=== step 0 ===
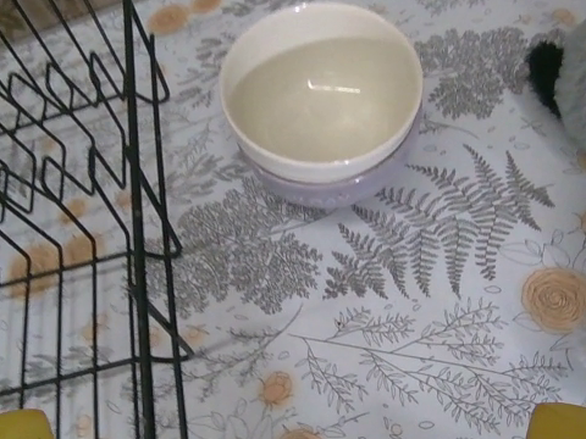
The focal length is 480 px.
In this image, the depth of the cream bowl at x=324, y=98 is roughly 0.321 m.
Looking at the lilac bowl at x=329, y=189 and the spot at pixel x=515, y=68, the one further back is the spot at pixel x=515, y=68.
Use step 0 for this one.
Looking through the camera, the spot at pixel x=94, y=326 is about 0.328 m away.
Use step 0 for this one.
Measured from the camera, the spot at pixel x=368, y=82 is 0.308 m away.
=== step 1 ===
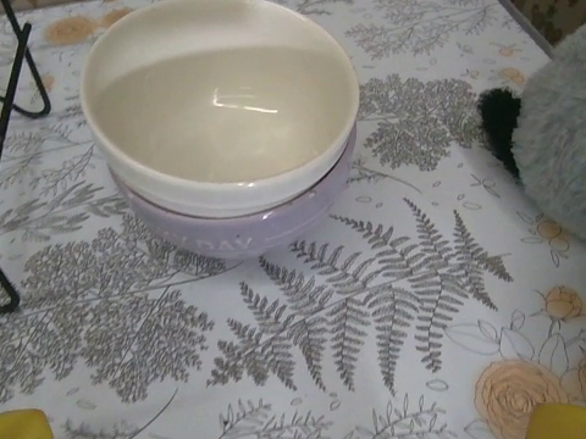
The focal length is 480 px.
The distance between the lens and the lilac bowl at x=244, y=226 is 0.189 m.
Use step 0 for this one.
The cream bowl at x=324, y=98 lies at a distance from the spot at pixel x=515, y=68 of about 0.153 m.
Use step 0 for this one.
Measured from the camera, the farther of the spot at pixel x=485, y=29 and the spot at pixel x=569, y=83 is the spot at pixel x=485, y=29.
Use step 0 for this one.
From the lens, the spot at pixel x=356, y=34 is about 0.297 m away.
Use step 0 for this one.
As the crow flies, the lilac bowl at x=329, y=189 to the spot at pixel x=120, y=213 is 0.185 m.
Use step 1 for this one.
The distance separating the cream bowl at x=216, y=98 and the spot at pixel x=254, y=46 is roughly 0.032 m.
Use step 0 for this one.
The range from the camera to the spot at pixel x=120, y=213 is 0.369 m.
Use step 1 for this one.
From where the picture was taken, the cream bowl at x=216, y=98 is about 0.247 m away.
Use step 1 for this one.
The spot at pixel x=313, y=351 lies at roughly 0.220 m from the camera.
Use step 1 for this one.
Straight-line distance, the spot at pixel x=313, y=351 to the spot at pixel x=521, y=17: 0.365 m.
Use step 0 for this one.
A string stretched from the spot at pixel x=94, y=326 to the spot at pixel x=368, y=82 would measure 0.248 m.
